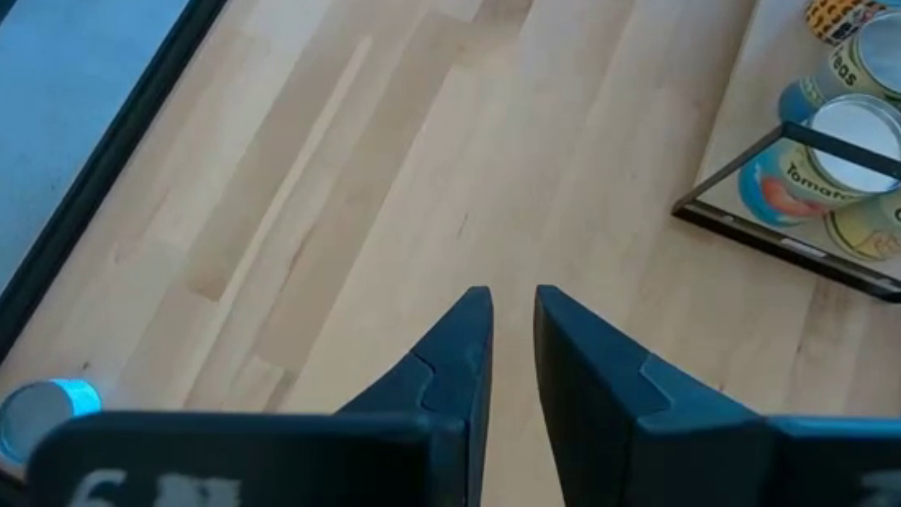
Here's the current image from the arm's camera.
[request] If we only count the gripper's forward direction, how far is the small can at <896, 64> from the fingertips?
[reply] Around 10.7 in.
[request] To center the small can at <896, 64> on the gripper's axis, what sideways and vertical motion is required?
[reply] Right: 11.1 in; up: 1.3 in.
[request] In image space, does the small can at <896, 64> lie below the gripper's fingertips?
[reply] No.
